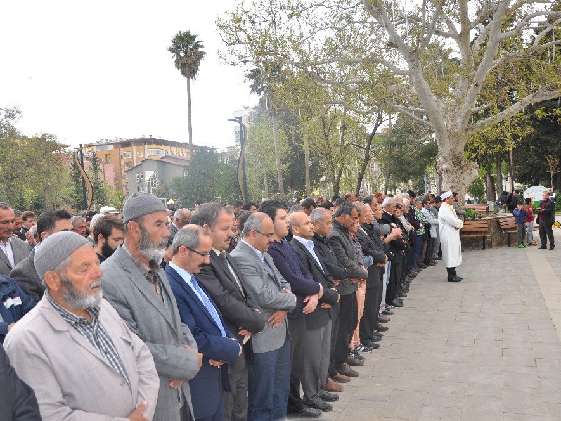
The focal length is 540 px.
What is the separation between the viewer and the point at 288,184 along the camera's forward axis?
58.2 m

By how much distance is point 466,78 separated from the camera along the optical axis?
18.2 meters

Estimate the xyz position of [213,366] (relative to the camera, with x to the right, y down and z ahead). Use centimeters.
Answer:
(-44, 103, 358)

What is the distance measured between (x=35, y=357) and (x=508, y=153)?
4364cm

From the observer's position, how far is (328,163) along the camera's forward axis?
3567 cm

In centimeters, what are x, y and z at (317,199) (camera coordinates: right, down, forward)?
(87, -26, 1267)

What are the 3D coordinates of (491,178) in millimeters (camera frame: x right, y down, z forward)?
(19517, -2959, 50214)

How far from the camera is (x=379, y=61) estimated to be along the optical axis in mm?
17150

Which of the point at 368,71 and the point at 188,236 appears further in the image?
the point at 368,71

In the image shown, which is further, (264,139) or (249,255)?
(264,139)

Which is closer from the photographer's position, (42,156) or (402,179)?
(402,179)

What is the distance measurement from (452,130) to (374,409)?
15.8 metres

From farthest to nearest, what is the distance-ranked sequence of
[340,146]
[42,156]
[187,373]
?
[42,156] → [340,146] → [187,373]

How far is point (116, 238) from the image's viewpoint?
4.65 metres

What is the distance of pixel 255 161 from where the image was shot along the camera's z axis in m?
56.0

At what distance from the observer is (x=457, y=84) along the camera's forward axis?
778 inches

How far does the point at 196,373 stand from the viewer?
10.5 feet

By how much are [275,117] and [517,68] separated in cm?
2785

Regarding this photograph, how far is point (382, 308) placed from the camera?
9513 millimetres

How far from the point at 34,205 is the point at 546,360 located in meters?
53.3

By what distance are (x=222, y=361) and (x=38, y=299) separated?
56.2 inches

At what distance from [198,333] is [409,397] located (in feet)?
9.17

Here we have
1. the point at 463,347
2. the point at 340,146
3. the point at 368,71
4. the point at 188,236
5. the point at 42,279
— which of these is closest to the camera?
the point at 42,279
